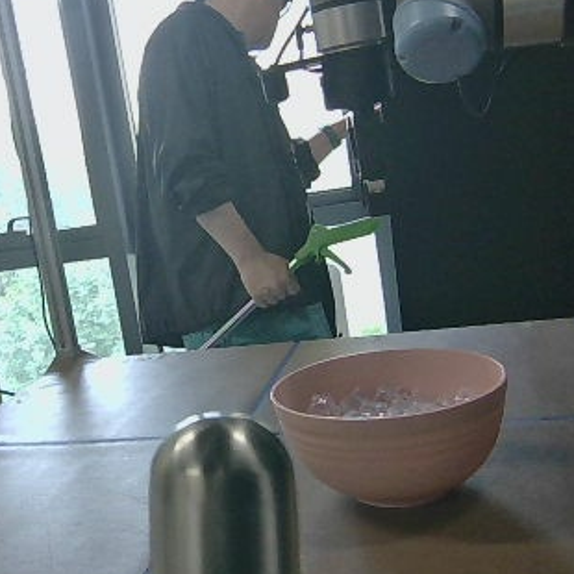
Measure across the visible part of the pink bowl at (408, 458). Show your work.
True span ≈ 17.0 cm
Opposite edges: (282, 426), (499, 426)
Span in pixels = 499 − 282 = 217 px
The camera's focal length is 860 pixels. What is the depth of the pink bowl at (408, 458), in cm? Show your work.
Distance = focal length × true span / span in pixels = 860 × 17.0 / 217 = 67.4 cm
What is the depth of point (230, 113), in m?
1.755
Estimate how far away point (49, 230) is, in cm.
142.3
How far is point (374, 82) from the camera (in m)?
0.870
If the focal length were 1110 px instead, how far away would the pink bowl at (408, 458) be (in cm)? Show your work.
Distance = focal length × true span / span in pixels = 1110 × 17.0 / 217 = 87.0 cm
